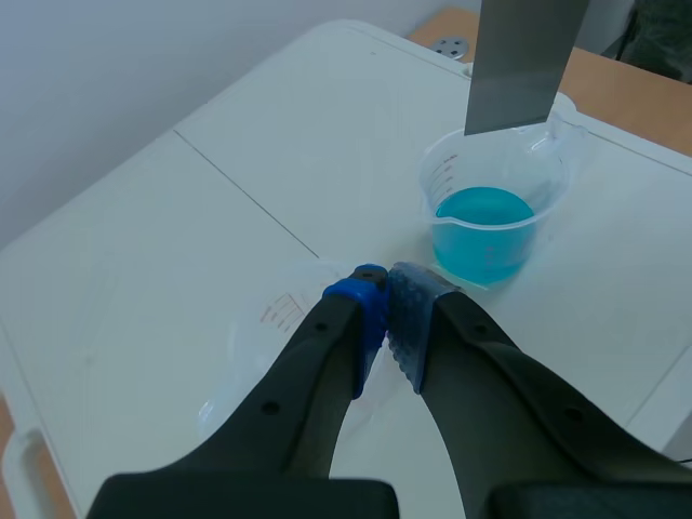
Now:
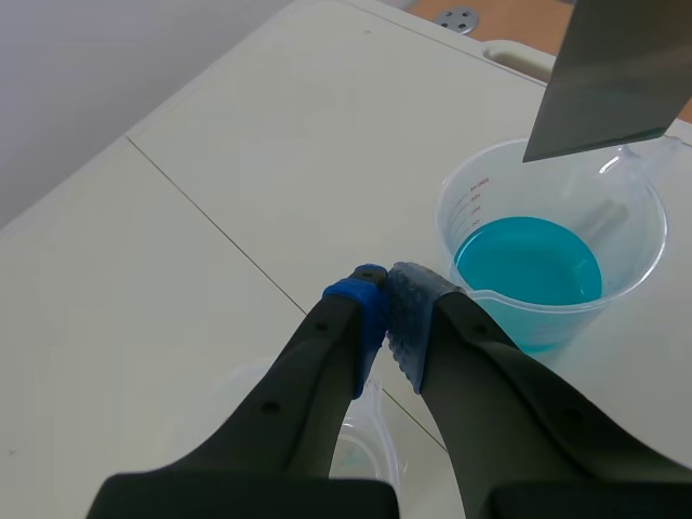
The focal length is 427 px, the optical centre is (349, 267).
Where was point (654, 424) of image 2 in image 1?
[571, 328]
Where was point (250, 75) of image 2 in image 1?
[276, 84]
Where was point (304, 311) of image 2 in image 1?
[319, 258]
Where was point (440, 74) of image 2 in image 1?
[429, 87]
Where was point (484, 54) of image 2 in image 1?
[465, 73]
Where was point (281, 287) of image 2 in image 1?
[302, 241]
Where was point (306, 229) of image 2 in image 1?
[321, 200]
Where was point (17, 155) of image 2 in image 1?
[76, 145]
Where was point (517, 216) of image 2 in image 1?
[480, 187]
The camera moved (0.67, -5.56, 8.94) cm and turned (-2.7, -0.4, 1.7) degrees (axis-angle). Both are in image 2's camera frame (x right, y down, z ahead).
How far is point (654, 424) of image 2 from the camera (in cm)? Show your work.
Same point in image 1: (571, 328)
Lens distortion: small
Without the rotation = (571, 328) rotated by (2.7, 0.4, -1.7) degrees = (575, 301)
Shift in y = 301 − 424 = -123 px
Pixels from centre = 301 − 267 = 34 px
Depth = (focal length × move down − pixels from centre × move ahead) ÷ shift = (427 × (-5.56) − 34 × 8.94) ÷ (-123) = (-2374.12 − 303.96) ÷ (-123) = -2678.08 ÷ (-123) = 21.8 cm
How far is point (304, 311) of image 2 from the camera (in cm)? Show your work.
Same point in image 1: (319, 258)
Lens distortion: small
Without the rotation = (319, 258) rotated by (2.7, 0.4, -1.7) degrees = (321, 239)
Shift in y = 239 − 311 = -72 px
Pixels from centre = 239 − 267 = -28 px
Depth = (focal length × move down − pixels from centre × move ahead) ÷ shift = (427 × (-5.56) − (-28) × 8.94) ÷ (-72) = (-2374.12 − (-250.32)) ÷ (-72) = -2123.8 ÷ (-72) = 29.5 cm
